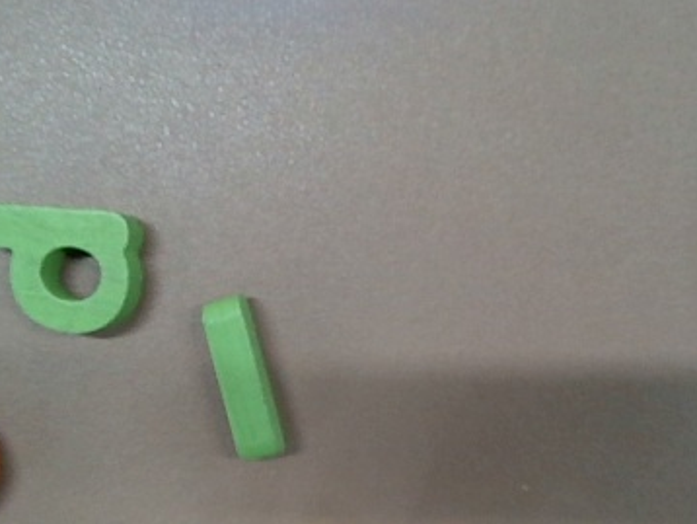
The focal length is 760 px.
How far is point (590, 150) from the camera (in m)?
0.143
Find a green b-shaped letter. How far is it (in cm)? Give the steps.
Pixel: (37, 232)
Opposite edges: (51, 327), (58, 208)
Size in the image = √((58 - 51)² + (327 - 208)²) = 119 px
True size ≈ 2.3 cm
Distance from the camera = focal length × true size / size in the image = 760 × 2.3 / 119 = 14.7 cm
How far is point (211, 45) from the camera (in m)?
0.146
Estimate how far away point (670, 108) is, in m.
0.141
